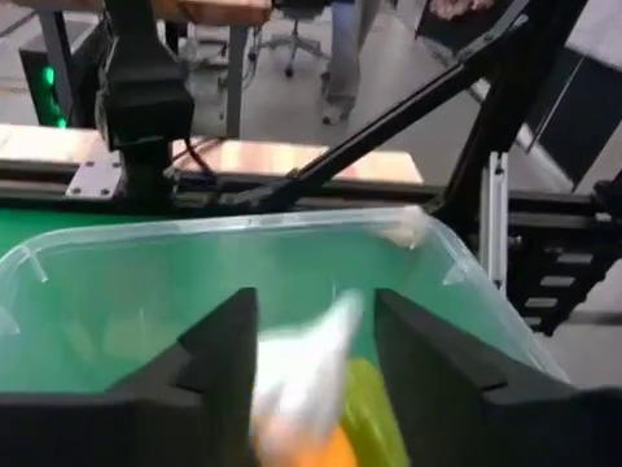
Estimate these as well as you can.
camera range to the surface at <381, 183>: 547 mm.
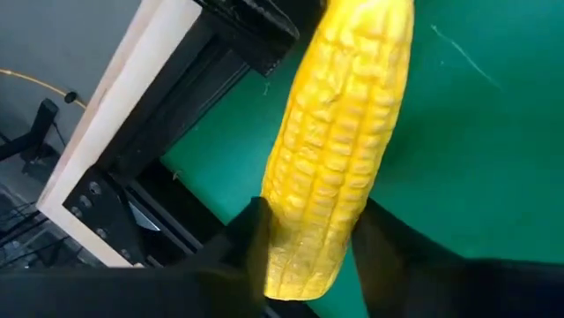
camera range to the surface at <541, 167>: 91 mm.
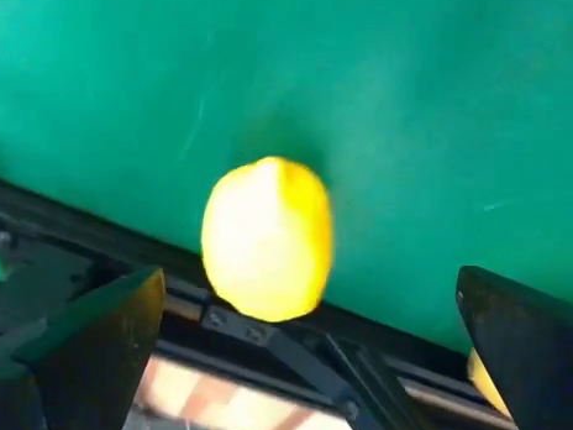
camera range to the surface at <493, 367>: 93 mm.
